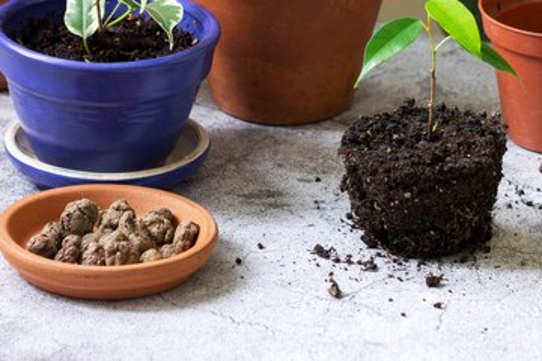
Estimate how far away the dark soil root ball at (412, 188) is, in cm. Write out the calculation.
Endpoints: (342, 179), (501, 179)
Real size ≈ 8.6 cm
Apparent size = 501 − 342 = 159 px
Focal length ≈ 2770 px
Depth = focal length × real size / apparent size = 2770 × 8.6 / 159 = 149.8 cm
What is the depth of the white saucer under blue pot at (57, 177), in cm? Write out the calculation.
Endpoints: (7, 156), (207, 154)
Real size ≈ 11.2 cm
Apparent size = √((207 − 7)² + (156 − 154)²) = 200 px
Depth = focal length × real size / apparent size = 2770 × 11.2 / 200 = 155.1 cm
